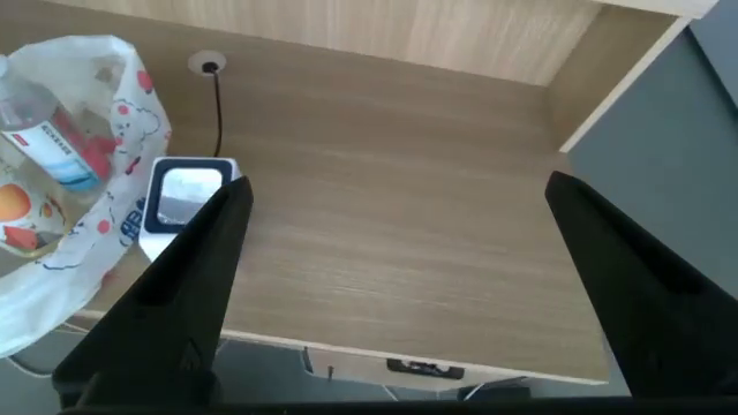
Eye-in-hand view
Comparing the spot at pixel column 505, row 32 with the spot at pixel column 491, row 303, the nearer to the camera is the spot at pixel column 491, row 303.
In the depth comparison of the spot at pixel column 542, row 372 and the spot at pixel column 236, row 140, the closer one is the spot at pixel column 542, row 372.
The range offset of the spot at pixel column 311, row 69 beyond the spot at pixel column 577, row 312 is 147 mm.
The range from the camera to the spot at pixel column 75, row 268 is 349 mm.
The Euclidean distance from the spot at pixel column 577, row 312 to the spot at pixel column 75, row 268 measures 555 mm.
In the real scene, the spot at pixel column 236, row 140 and the spot at pixel column 542, row 372 are separated by 485 mm, point to point.
From the spot at pixel column 505, row 32 to the spot at pixel column 491, row 303 it is 392 mm.
